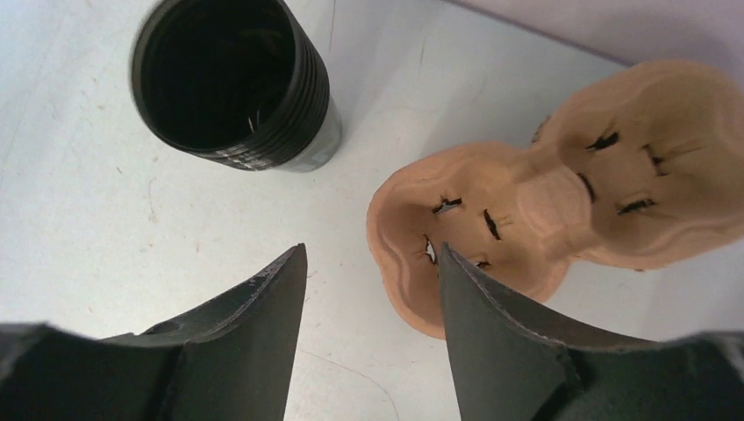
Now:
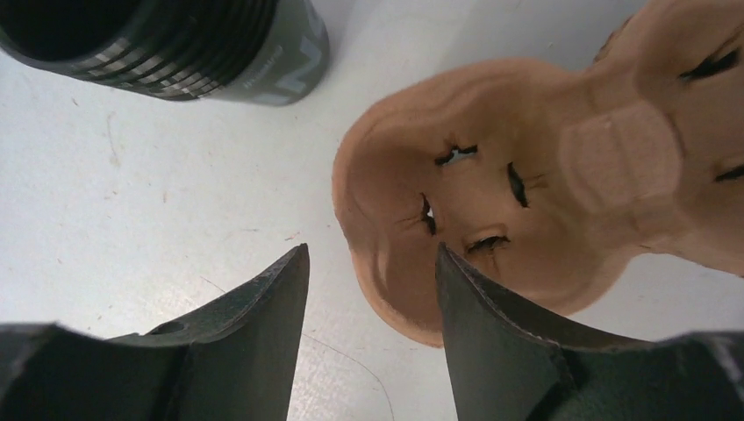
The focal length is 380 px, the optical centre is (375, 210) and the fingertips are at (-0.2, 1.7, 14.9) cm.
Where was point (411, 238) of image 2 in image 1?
[422, 265]
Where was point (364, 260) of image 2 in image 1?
[392, 280]
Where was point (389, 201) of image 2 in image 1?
[404, 239]
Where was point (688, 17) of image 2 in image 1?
[584, 116]
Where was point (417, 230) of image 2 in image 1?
[424, 259]
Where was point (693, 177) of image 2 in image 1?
[605, 212]
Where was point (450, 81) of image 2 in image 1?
[444, 156]
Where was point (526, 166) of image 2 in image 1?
[497, 210]
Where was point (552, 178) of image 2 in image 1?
[515, 217]
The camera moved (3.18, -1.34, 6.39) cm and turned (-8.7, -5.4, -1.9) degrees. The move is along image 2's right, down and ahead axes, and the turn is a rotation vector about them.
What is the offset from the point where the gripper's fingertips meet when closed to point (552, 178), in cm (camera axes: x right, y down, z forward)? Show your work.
In image 1: (515, 217)
Lens distortion: small
Without the rotation = (515, 217) rotated by (8.7, 5.4, 1.9) degrees = (559, 164)
Disparity in y = 164 - 178 = -14 px
Pixels from centre = 164 - 210 = -46 px
Depth = (focal length * move down - pixels from centre * move ahead) / disparity = (380 * (-1.34) - (-46) * 6.39) / (-14) = (-509.2 - (-293.94)) / (-14) = -215.26 / (-14) = 15.4 cm
Right of the camera = (x - centre x) * depth / focal length = (552 - 375) * 15.4 / 380 = 7.2 cm
Down from the camera = (y - centre y) * depth / focal length = (178 - 210) * 15.4 / 380 = -1.3 cm
From the fingertips = (right, down, depth) - fingertips = (7.2, -1.3, 15.4) - (-0.2, 1.7, 14.9) = (7.4, -3.0, 0.5) cm
Would closing now pinch that exact spot? no
